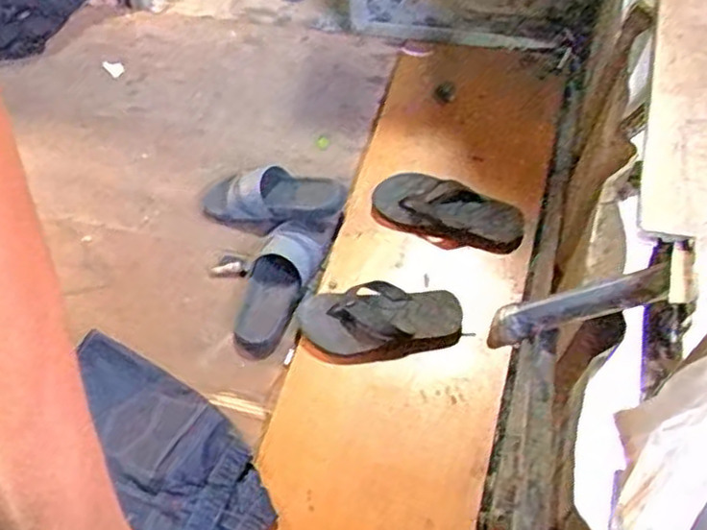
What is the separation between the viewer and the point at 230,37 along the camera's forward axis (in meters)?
1.891

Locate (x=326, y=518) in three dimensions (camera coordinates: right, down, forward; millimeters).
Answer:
(-43, 402, 1185)

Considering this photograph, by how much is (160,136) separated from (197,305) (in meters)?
0.497

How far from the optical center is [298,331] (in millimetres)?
1346

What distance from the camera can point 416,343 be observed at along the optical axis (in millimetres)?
1322

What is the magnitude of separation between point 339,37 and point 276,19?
20.9 centimetres

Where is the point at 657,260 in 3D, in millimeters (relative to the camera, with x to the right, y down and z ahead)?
(349, -5, 861)

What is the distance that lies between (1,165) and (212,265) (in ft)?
4.115

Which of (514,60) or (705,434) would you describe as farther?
(514,60)

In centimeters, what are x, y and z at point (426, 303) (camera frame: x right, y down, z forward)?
(12.9, 6.9, 133.3)

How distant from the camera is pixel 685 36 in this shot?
1.001m

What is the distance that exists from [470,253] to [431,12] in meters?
0.682

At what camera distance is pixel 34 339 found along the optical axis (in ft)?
0.829

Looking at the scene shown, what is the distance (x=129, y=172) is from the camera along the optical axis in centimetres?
166.6

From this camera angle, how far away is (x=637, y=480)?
2.006ft

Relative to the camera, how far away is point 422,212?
145.1 cm

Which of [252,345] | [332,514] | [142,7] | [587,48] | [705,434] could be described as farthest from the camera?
[142,7]

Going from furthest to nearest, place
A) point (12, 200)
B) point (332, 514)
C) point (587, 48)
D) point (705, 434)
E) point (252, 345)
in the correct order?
point (587, 48), point (252, 345), point (332, 514), point (705, 434), point (12, 200)

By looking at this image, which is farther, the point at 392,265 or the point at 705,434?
the point at 392,265

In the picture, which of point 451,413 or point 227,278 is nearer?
point 451,413

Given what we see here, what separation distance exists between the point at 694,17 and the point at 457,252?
1.960 feet

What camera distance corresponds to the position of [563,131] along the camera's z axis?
4.985 feet

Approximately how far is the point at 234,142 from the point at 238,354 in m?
0.552
